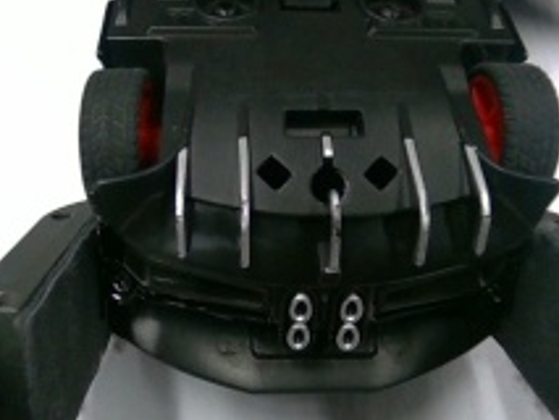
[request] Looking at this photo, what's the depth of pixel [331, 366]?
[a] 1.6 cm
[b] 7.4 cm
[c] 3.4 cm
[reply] [b] 7.4 cm
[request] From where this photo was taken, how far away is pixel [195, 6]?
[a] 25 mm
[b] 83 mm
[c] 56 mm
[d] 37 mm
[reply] [b] 83 mm
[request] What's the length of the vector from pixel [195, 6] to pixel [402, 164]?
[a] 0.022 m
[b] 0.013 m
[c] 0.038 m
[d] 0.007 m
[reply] [c] 0.038 m
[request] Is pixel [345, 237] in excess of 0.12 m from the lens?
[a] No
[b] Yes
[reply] [a] No
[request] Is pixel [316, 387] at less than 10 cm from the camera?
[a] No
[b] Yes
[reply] [b] Yes
